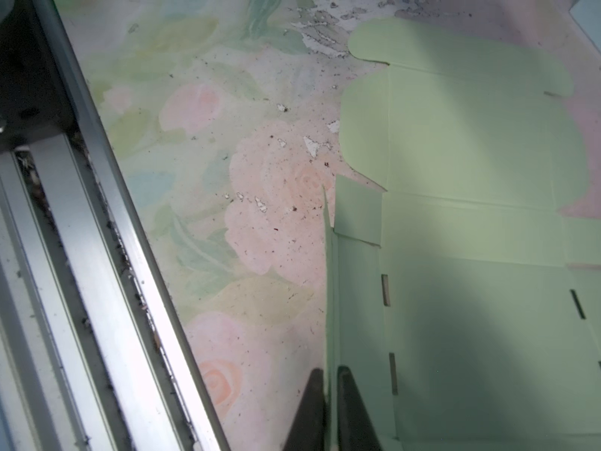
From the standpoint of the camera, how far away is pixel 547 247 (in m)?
0.175

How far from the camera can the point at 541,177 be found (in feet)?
0.622

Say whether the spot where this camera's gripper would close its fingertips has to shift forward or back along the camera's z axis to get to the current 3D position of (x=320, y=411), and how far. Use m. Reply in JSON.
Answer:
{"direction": "back", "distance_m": 0.021}

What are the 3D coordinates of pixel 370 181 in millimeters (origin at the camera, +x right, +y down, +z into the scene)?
(53, -30, 185)

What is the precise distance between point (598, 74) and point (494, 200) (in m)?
0.178

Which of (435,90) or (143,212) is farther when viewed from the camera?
(435,90)

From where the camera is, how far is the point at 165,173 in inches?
7.16

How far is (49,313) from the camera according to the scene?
161mm

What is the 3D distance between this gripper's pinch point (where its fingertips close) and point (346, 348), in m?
0.066

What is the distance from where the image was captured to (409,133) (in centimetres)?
19.4

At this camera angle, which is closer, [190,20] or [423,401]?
[423,401]

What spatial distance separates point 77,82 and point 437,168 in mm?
260

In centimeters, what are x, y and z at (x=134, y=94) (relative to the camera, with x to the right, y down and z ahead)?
(-11.3, -8.5, 19.3)

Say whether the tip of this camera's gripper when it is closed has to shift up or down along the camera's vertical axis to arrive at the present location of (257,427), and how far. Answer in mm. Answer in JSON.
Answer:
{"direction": "down", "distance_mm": 58}

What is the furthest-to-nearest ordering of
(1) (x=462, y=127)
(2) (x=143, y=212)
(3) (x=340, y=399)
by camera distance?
(1) (x=462, y=127) > (2) (x=143, y=212) > (3) (x=340, y=399)

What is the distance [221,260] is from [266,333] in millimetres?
52

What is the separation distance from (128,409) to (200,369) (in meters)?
0.041

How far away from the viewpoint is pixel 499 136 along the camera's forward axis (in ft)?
0.644

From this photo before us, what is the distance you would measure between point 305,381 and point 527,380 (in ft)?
0.482

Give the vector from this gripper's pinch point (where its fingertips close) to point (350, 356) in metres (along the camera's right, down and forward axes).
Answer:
(0.022, 0.021, 0.059)

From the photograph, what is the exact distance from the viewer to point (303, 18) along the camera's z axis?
21.3 centimetres

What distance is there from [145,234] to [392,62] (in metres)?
0.221

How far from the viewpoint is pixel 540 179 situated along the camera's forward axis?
18.9 cm

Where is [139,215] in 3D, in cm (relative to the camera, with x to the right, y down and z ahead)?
(-10.2, -0.5, 17.6)

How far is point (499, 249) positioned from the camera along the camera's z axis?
0.173 metres

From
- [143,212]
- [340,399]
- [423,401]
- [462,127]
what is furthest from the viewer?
[462,127]

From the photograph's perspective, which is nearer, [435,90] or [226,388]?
[226,388]
